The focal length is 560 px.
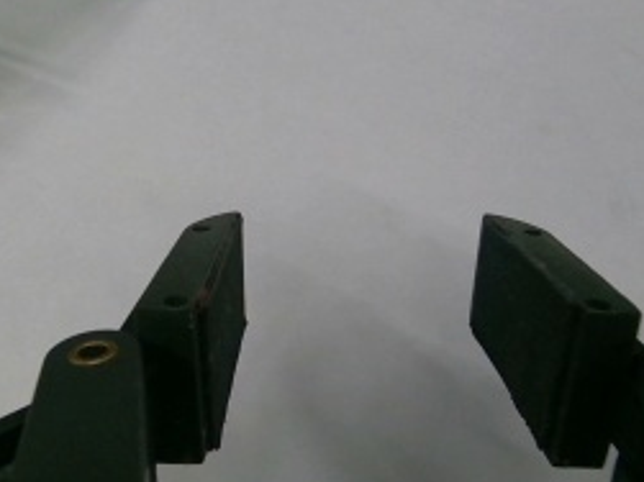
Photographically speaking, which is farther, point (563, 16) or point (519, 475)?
point (563, 16)

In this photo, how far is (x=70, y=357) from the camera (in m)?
0.066

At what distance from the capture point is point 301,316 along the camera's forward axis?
0.129 meters

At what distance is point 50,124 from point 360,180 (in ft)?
0.331

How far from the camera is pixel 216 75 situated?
0.182 metres

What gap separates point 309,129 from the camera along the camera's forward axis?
164mm

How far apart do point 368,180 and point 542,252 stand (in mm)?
74

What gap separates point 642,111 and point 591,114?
0.57 inches

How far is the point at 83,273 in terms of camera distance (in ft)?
0.460

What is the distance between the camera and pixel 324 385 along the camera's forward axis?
0.119 meters

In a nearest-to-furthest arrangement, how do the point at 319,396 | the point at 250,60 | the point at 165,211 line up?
the point at 319,396 < the point at 165,211 < the point at 250,60

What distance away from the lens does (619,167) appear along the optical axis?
0.487ft

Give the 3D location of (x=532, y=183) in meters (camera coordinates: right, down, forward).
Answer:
(0.055, -0.015, 0.147)

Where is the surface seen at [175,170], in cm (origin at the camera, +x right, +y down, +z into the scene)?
(-4.2, -2.0, 15.8)

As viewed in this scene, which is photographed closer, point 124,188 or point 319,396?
point 319,396

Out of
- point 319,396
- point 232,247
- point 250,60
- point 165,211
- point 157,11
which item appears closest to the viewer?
point 232,247

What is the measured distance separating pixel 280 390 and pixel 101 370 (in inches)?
2.37

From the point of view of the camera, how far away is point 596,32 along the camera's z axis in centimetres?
18.1

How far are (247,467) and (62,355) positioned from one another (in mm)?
56

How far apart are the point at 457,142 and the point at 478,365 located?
6.6 cm

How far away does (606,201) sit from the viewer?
0.142m

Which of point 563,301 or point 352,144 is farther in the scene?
point 352,144

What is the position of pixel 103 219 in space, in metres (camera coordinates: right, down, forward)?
(-0.059, -0.006, 0.150)
